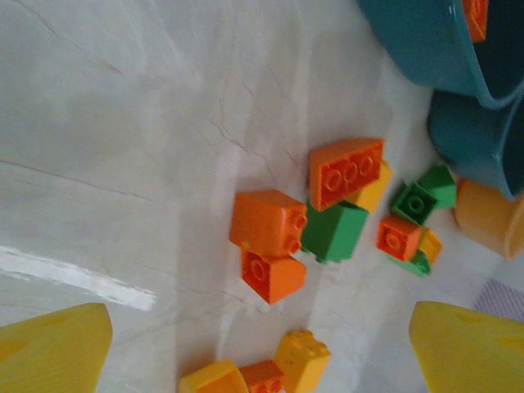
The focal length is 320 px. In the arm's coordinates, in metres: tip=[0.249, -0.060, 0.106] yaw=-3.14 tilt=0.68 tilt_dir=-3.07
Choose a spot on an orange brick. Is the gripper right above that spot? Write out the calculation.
Orange brick: at (346, 165)
Where the gripper would land: (143, 212)
Offset right in the image ≈ 0.125 m
Offset up in the image ≈ 0.004 m
Image right, in the arm's axes = (cos(yaw), sin(yaw)) = (cos(-3.14), sin(-3.14)) = (-1.000, -0.002)
Image up, in the arm's axes = (-sin(yaw), cos(yaw)) = (0.002, -1.000)
Move = offset right × image right + offset up × image up = 0.125 × (-1.000, -0.002) + 0.004 × (0.002, -1.000) = (-0.125, -0.004) m
Goal = tip + move = (0.249, -0.060) + (-0.125, -0.004) = (0.124, -0.064) m
Length of the move = √((-0.125)² + (-0.004)²) = 0.125 m
Lined up (within 0.02 m)? 0.125 ≥ 0.02, so no
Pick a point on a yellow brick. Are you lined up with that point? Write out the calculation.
Yellow brick: at (366, 198)
Where the gripper would land: (143, 212)
Offset right in the image ≈ 0.163 m
Offset up in the image ≈ -0.032 m (as if seen from straight overhead; perspective puts the point's pixel above the landing spot)
Image right, in the arm's axes = (cos(yaw), sin(yaw)) = (cos(-3.14), sin(-3.14)) = (-1.000, -0.002)
Image up, in the arm's axes = (-sin(yaw), cos(yaw)) = (0.002, -1.000)
Move = offset right × image right + offset up × image up = 0.163 × (-1.000, -0.002) + (-0.032) × (0.002, -1.000) = (-0.163, 0.032) m
Goal = tip + move = (0.249, -0.060) + (-0.163, 0.032) = (0.086, -0.028) m
Length of the move = √((-0.163)² + 0.032²) = 0.166 m
Lined up (within 0.02 m)? 0.166 ≥ 0.02, so no
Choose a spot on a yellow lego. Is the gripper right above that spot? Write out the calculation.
Yellow lego: at (303, 356)
Where the gripper would land: (143, 212)
Offset right in the image ≈ 0.098 m
Offset up in the image ≈ -0.151 m
Image right, in the arm's axes = (cos(yaw), sin(yaw)) = (cos(-3.14), sin(-3.14)) = (-1.000, -0.002)
Image up, in the arm's axes = (-sin(yaw), cos(yaw)) = (0.002, -1.000)
Move = offset right × image right + offset up × image up = 0.098 × (-1.000, -0.002) + (-0.151) × (0.002, -1.000) = (-0.098, 0.151) m
Goal = tip + move = (0.249, -0.060) + (-0.098, 0.151) = (0.151, 0.091) m
Length of the move = √((-0.098)² + 0.151²) = 0.180 m
Lined up (within 0.02 m)? 0.180 ≥ 0.02, so no
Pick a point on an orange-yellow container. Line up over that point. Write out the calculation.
Orange-yellow container: at (492, 220)
Where the gripper would land: (143, 212)
Offset right in the image ≈ 0.361 m
Offset up in the image ≈ -0.101 m
Image right, in the arm's axes = (cos(yaw), sin(yaw)) = (cos(-3.14), sin(-3.14)) = (-1.000, -0.002)
Image up, in the arm's axes = (-sin(yaw), cos(yaw)) = (0.002, -1.000)
Move = offset right × image right + offset up × image up = 0.361 × (-1.000, -0.002) + (-0.101) × (0.002, -1.000) = (-0.361, 0.100) m
Goal = tip + move = (0.249, -0.060) + (-0.361, 0.100) = (-0.112, 0.040) m
Length of the move = √((-0.361)² + 0.100²) = 0.375 m
Lined up already (within 0.02 m)? 0.375 ≥ 0.02, so no
